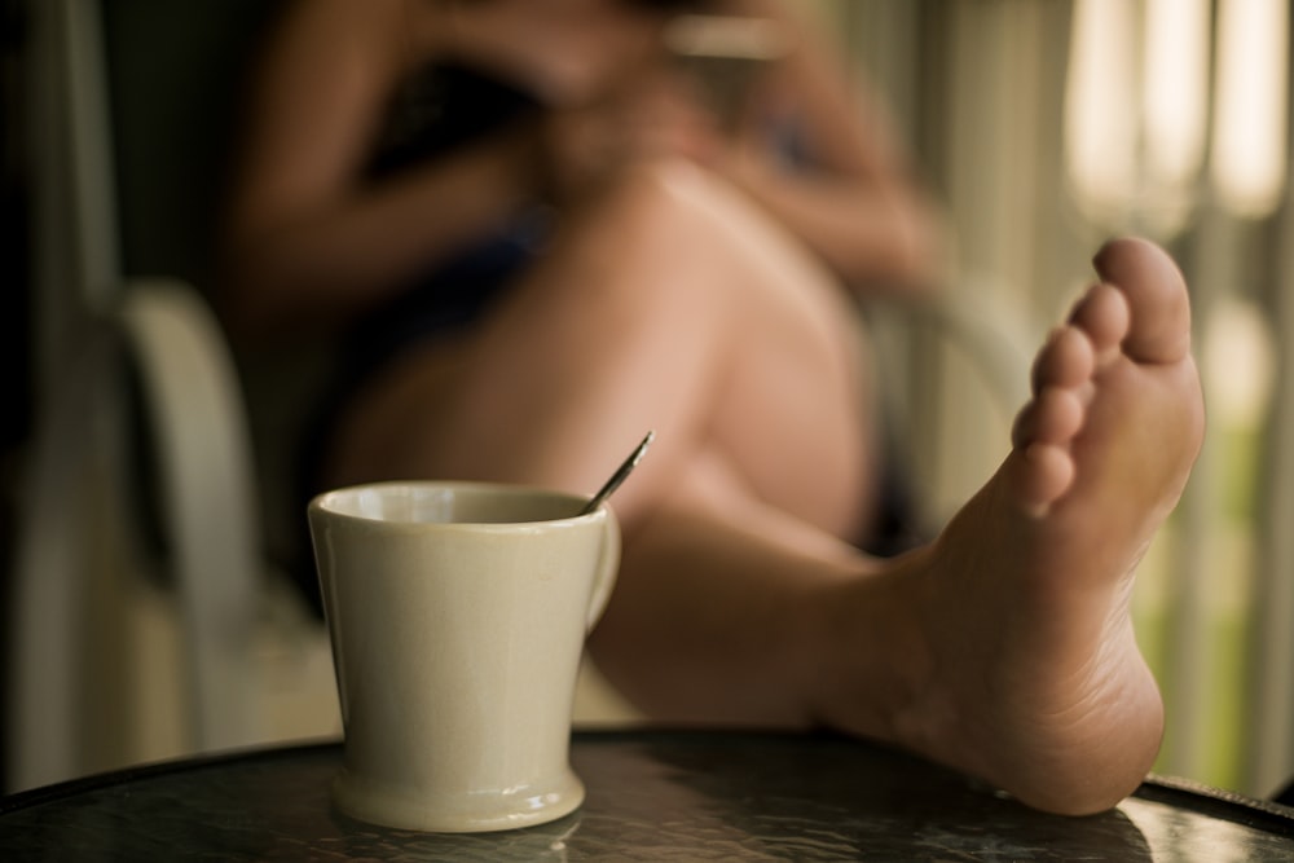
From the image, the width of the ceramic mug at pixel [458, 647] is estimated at 0.071 meters.
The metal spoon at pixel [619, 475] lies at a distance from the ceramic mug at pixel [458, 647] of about 0.072 meters.
